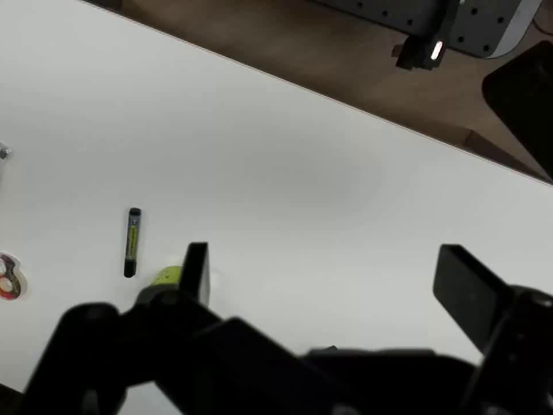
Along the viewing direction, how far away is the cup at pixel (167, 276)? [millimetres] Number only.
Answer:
677
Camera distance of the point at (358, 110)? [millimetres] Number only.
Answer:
584
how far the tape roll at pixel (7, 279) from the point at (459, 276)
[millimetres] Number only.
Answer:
834
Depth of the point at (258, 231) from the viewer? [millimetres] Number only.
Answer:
666
